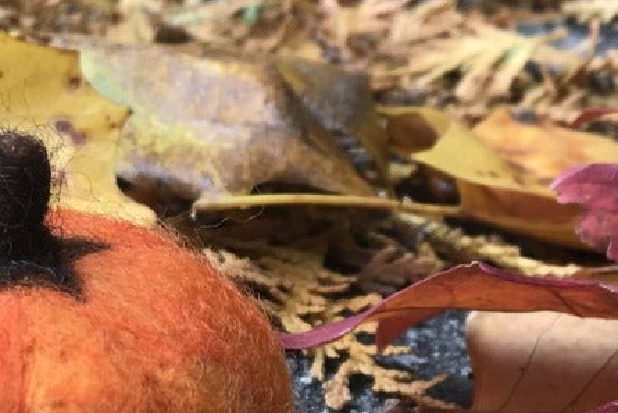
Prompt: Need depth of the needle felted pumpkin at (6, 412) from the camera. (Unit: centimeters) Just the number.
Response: 19.3

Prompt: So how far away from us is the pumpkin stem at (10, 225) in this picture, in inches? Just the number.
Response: 7.9

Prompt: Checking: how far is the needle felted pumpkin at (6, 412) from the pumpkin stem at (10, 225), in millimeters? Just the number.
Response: 19

